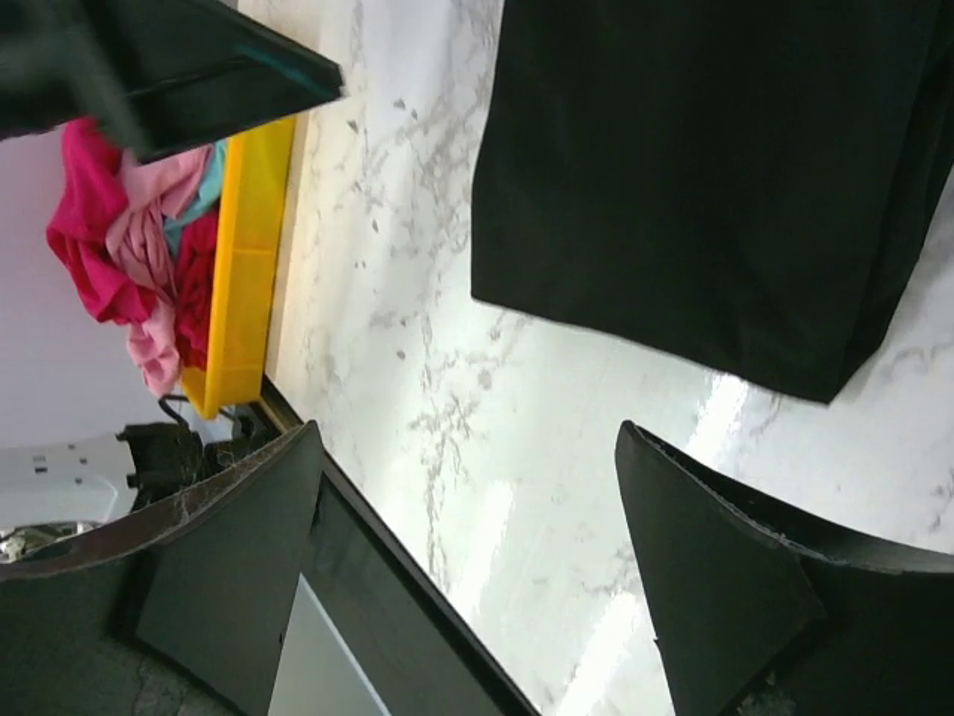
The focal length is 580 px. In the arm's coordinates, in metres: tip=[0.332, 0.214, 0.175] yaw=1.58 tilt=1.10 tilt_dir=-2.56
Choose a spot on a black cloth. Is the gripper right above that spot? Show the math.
Black cloth: at (710, 179)
Where the gripper would land: (733, 399)
Offset right in the image: about 0.006 m, after correcting for the viewing angle (in raw pixels, the point is left of the landing spot)
Offset up in the image: about 0.090 m
Image right, in the arm's axes = (cos(yaw), sin(yaw)) = (cos(1.58), sin(1.58)) = (-0.009, 1.000)
Image up, in the arm's axes = (-sin(yaw), cos(yaw)) = (-1.000, -0.009)
Move = offset right * image right + offset up * image up = 0.006 * (-0.009, 1.000) + 0.090 * (-1.000, -0.009) = (-0.090, 0.005) m
Target = tip + move = (0.332, 0.214) + (-0.090, 0.005) = (0.242, 0.219) m
Length of the move = sqrt((-0.090)^2 + 0.005^2) = 0.090 m
Lined up (within 0.02 m)? 0.090 >= 0.02, so no
